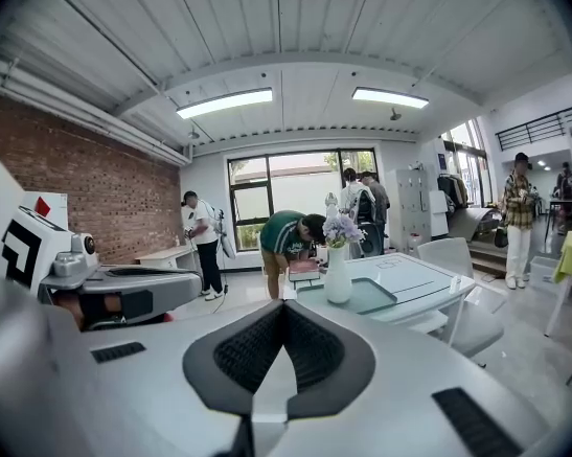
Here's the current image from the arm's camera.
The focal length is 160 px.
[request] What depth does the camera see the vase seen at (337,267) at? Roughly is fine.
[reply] 52 cm
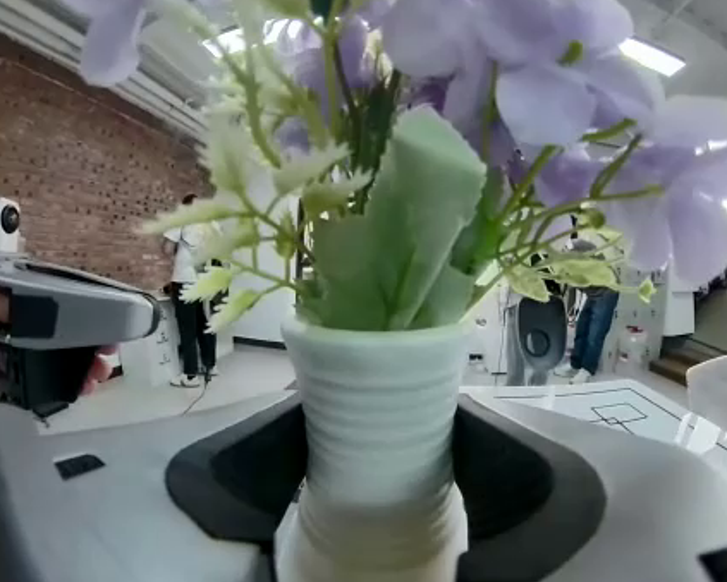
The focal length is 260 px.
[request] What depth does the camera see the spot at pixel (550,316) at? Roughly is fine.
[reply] 131 cm
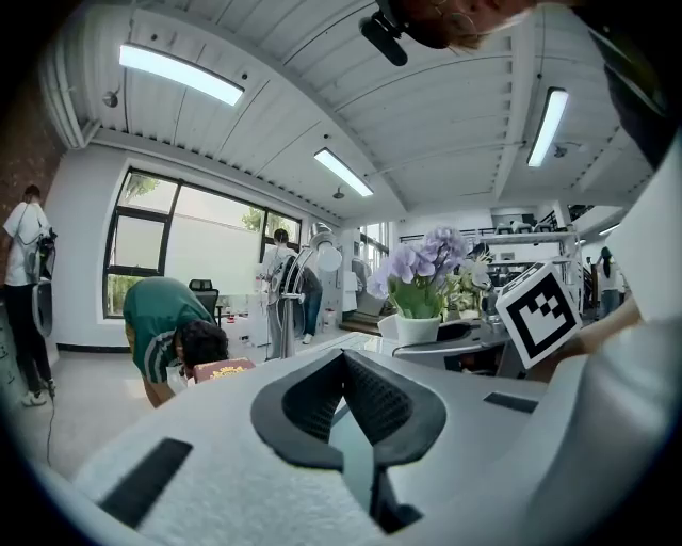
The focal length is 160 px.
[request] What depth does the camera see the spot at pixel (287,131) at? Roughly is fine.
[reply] 154 cm
